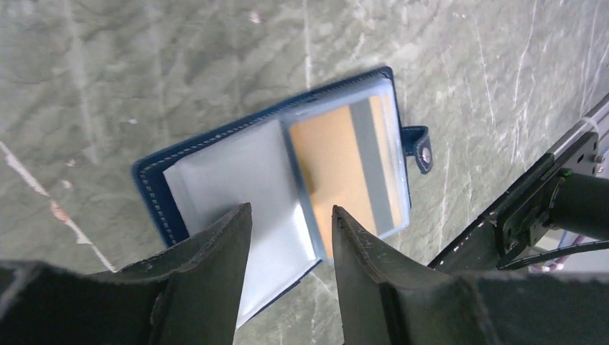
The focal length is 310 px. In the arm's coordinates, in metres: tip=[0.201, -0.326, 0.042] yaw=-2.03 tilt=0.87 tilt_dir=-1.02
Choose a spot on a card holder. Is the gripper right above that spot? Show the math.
Card holder: at (312, 154)
Going straight down, the gripper lands at: (277, 203)
Gap right in the image ≈ 0.019 m
Gap up in the image ≈ 0.025 m
Image right, in the arm's axes = (cos(yaw), sin(yaw)) = (cos(-2.03), sin(-2.03)) = (-0.443, -0.896)
Image up, in the arm's axes = (-sin(yaw), cos(yaw)) = (0.896, -0.443)
Move = gap right × image right + gap up × image up = 0.019 × (-0.443, -0.896) + 0.025 × (0.896, -0.443) = (0.014, -0.028) m
New position = tip + move = (0.201, -0.326) + (0.014, -0.028) = (0.215, -0.354) m
Distance to move = √(0.014² + (-0.028)²) = 0.031 m
Lined up (within 0.02 m)? 0.031 ≥ 0.02, so no
